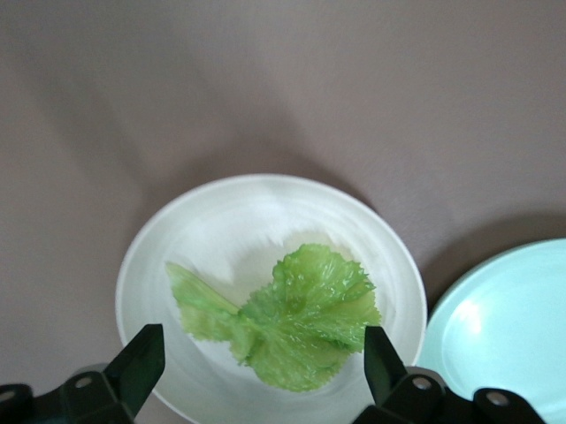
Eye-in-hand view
If you stood in front of the camera looking at it, would the blue plate seen at column 496, row 331 be on your left?
yes

If this photo were placed immediately to the left of another photo, would the blue plate seen at column 496, row 331 be closer to the join than to this photo's outer edge?
yes

